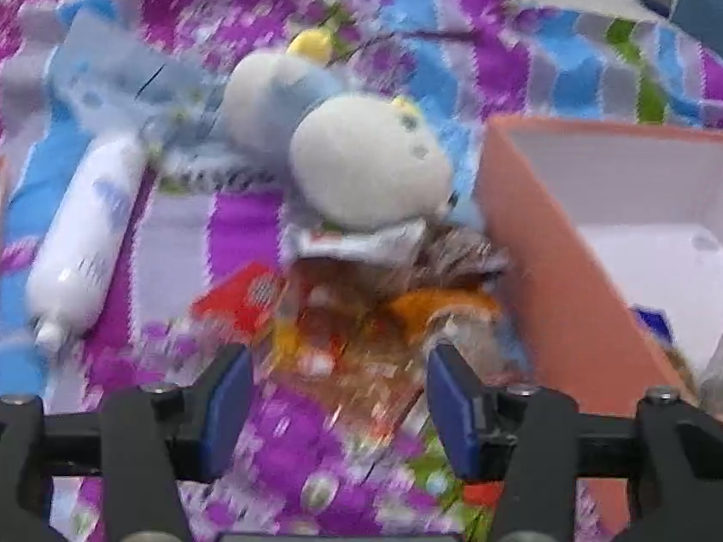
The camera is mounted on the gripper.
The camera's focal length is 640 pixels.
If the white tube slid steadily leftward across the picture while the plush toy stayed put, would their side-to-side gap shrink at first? no
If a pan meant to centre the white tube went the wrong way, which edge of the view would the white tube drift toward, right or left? left
